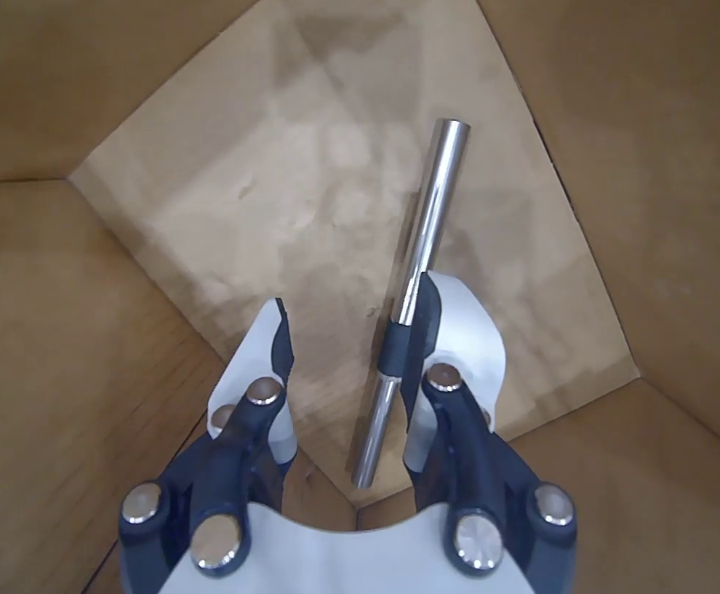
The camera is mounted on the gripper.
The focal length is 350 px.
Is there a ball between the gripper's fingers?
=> No, there isn't.
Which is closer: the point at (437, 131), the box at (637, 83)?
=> The box at (637, 83)
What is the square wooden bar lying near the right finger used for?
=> It's a round metal bar, not square wood; its use isn't shown.
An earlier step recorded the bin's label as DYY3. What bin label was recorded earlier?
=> The bin label recorded earlier was DYY3.
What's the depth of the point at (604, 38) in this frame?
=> 3.7in
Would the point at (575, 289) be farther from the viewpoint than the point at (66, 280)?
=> Yes
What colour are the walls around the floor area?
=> The walls are brown.
